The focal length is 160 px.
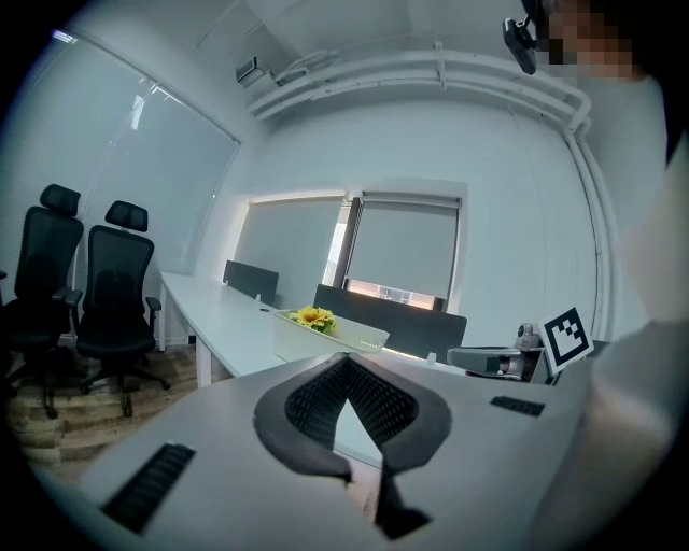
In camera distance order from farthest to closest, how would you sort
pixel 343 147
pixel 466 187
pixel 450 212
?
pixel 343 147 > pixel 450 212 > pixel 466 187

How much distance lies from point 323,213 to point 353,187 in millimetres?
309

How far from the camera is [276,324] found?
487 mm

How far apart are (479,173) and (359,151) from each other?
0.853m

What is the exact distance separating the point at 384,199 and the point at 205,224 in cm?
172.7

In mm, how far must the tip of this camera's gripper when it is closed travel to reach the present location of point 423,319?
697

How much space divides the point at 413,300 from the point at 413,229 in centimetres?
48.3

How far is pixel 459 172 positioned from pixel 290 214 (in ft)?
4.397

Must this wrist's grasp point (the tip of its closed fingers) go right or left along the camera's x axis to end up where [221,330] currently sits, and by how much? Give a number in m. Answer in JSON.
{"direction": "left", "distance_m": 0.480}

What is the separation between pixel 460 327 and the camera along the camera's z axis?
2.039 ft

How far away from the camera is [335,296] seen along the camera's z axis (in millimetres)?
881

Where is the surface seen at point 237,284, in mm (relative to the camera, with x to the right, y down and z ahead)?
(-929, 76, 1268)

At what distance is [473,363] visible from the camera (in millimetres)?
157

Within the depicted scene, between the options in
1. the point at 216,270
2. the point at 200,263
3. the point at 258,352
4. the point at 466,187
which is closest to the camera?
the point at 258,352

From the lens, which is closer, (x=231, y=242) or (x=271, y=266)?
(x=271, y=266)

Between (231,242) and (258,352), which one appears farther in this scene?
(231,242)

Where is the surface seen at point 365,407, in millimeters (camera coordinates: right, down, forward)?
(13, 80, 82)

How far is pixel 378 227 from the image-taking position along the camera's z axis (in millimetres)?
1120

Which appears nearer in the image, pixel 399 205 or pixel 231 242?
pixel 399 205

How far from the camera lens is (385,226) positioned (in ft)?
3.614

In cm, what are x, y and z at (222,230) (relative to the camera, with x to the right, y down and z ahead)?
(-132.0, -49.0, 148.9)

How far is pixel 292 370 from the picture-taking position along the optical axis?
0.081m

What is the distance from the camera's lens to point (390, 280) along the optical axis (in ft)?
3.419

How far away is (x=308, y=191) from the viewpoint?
1.296m

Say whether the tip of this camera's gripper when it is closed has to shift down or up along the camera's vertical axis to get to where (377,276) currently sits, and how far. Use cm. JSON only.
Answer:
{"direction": "up", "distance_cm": 5.2}

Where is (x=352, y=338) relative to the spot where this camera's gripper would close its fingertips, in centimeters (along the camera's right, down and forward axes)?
(2.5, 19.6, 51.0)

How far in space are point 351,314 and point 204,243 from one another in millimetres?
1649
